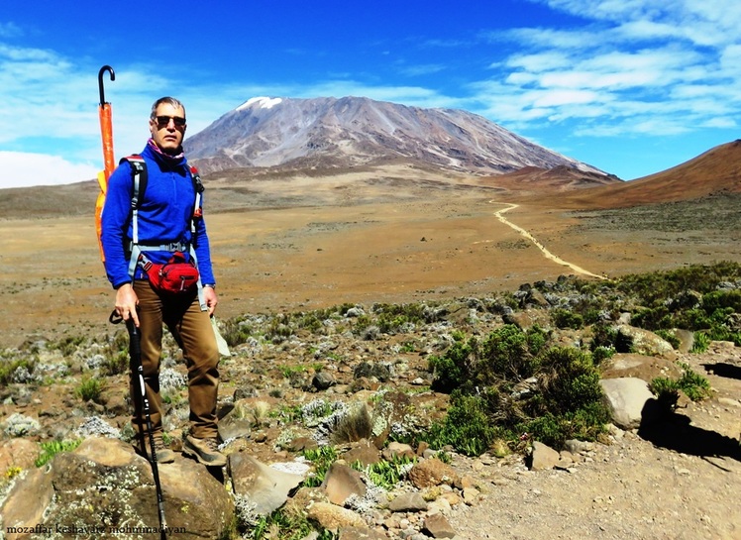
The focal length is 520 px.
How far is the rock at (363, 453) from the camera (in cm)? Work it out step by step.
Edges: (343, 454), (380, 454)
Actual span ~ 31.8 cm
Span in the image = 380 - 343 = 37 px
Distance = focal length * actual span / span in the image = 520 * 31.8 / 37 = 446.9 cm
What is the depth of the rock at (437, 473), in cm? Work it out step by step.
Edges: (408, 477), (458, 475)
Actual span ~ 39.0 cm
Span in the image = sqrt((458 - 408)**2 + (477 - 475)**2) = 50 px
Distance = focal length * actual span / span in the image = 520 * 39.0 / 50 = 405.6 cm
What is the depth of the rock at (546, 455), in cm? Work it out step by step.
Edges: (537, 441), (537, 470)
Actual span ~ 25.2 cm
Span in the image = 470 - 441 = 29 px
Distance = focal length * actual span / span in the image = 520 * 25.2 / 29 = 451.9 cm
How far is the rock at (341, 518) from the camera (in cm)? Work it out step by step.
Edges: (307, 510), (367, 527)
Actual span ~ 41.6 cm
Span in the image = sqrt((367 - 307)**2 + (527 - 510)**2) = 62 px
Distance = focal length * actual span / span in the image = 520 * 41.6 / 62 = 348.9 cm
